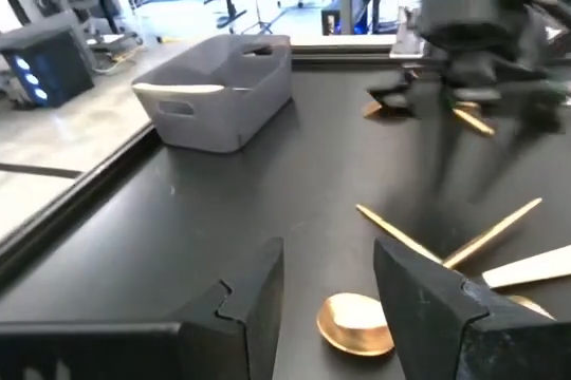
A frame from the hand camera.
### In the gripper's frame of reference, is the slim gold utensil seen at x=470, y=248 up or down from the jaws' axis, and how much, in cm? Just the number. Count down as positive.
+7.2

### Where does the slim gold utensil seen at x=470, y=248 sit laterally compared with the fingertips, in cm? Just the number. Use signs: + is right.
+11.9

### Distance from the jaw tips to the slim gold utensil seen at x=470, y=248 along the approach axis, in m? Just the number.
0.132

